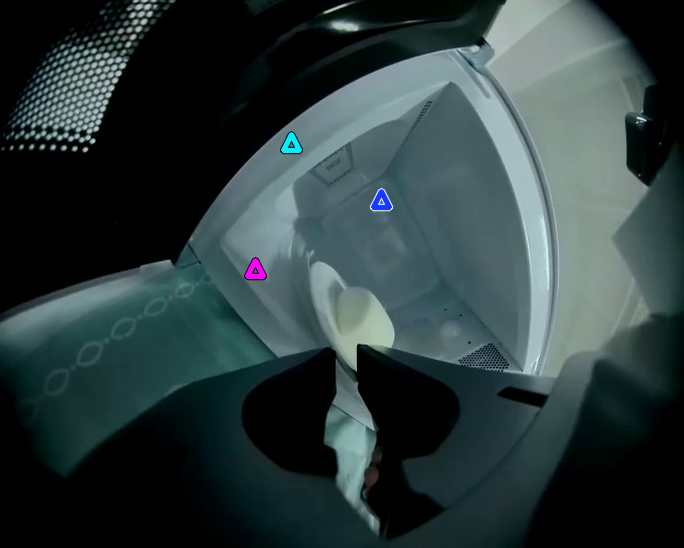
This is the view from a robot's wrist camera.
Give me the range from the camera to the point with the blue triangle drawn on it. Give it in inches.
12.5
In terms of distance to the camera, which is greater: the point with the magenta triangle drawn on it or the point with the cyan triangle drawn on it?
point with the magenta triangle drawn on it
